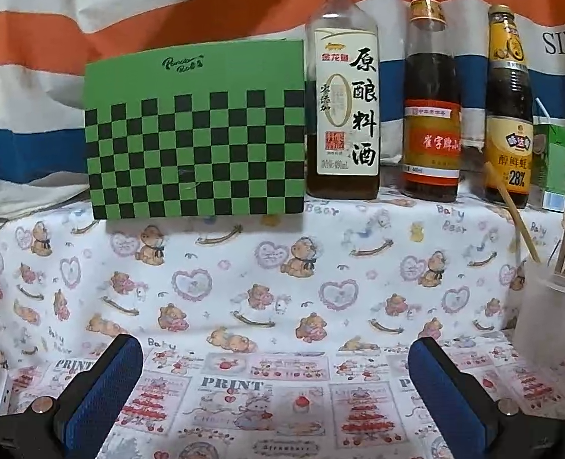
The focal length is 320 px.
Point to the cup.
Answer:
(550,314)

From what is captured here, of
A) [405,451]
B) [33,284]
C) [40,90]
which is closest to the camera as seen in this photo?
[405,451]

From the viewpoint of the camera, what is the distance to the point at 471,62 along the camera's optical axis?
28.1 cm

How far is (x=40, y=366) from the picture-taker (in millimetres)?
256

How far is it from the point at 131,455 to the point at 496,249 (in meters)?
0.38

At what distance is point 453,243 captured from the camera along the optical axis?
27.6cm

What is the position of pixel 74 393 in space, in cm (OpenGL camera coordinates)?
(-5.7, -4.5, -6.4)

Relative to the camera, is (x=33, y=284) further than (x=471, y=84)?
No

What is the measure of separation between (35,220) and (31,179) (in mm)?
61

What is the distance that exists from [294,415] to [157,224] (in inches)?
7.63

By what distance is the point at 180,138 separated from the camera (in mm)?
218

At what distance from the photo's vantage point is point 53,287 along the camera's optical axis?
0.27 meters

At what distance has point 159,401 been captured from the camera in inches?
8.61

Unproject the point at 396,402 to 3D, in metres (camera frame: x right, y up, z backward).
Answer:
(0.096, -0.141, -0.221)

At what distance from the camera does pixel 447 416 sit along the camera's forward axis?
0.233ft

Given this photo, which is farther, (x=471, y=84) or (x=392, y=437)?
(x=471, y=84)

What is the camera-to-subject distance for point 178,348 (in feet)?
0.95
